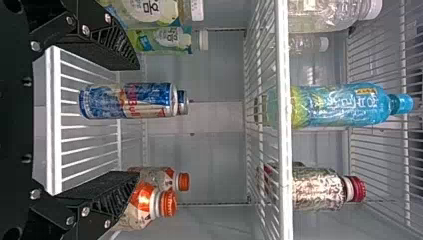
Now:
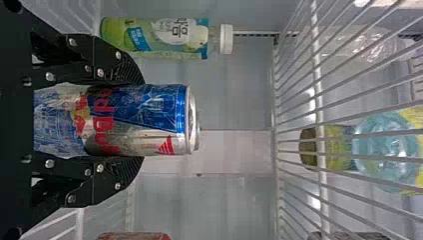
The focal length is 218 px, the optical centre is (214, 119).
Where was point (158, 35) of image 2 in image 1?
[157, 40]
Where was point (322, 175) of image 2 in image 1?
[260, 126]
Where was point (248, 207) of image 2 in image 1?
[227, 155]
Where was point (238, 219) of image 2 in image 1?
[220, 163]
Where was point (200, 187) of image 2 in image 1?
[192, 142]
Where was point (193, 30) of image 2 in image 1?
[180, 37]
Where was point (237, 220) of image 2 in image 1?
[219, 164]
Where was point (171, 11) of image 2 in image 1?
hidden
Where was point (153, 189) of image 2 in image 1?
[160, 145]
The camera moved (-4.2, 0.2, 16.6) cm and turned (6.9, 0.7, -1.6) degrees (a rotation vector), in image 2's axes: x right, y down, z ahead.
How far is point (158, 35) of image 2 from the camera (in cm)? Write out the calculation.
Match in image 1: (157, 40)
Lens distortion: small
Without the rotation = (157, 40) rotated by (-6.9, -0.7, 1.6) degrees = (158, 67)
Parallax in y = 67 − 35 = 32 px
Pixels from centre = 67 − 119 = -52 px
Depth = (focal length × move down − pixels from centre × move ahead) ÷ parallax = (218 × 0.2 − (-52) × 16.6) ÷ 32 = (43.6 − (-863.2)) ÷ 32 = 906.8 ÷ 32 = 28.3 cm
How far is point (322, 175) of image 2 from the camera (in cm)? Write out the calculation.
Match in image 1: (260, 126)
Lens distortion: small
Without the rotation = (260, 126) rotated by (-6.9, -0.7, 1.6) degrees = (257, 154)
Parallax in x = 257 − 322 = -65 px
Pixels from centre = 257 − 214 = 43 px
Depth = (focal length × move right − pixels from centre × move ahead) ÷ parallax = (218 × (-4.2) − 43 × 16.6) ÷ (-65) = (-915.6 − 713.8) ÷ (-65) = -1629.4 ÷ (-65) = 25.1 cm
